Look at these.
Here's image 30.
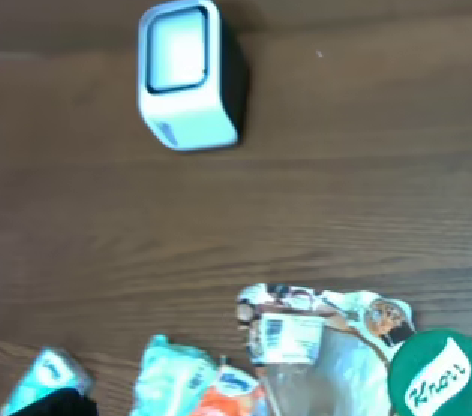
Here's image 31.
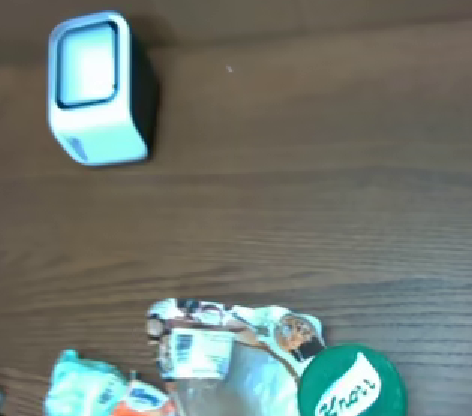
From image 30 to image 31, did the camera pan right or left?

right

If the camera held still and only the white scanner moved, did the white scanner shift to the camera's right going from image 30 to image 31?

no

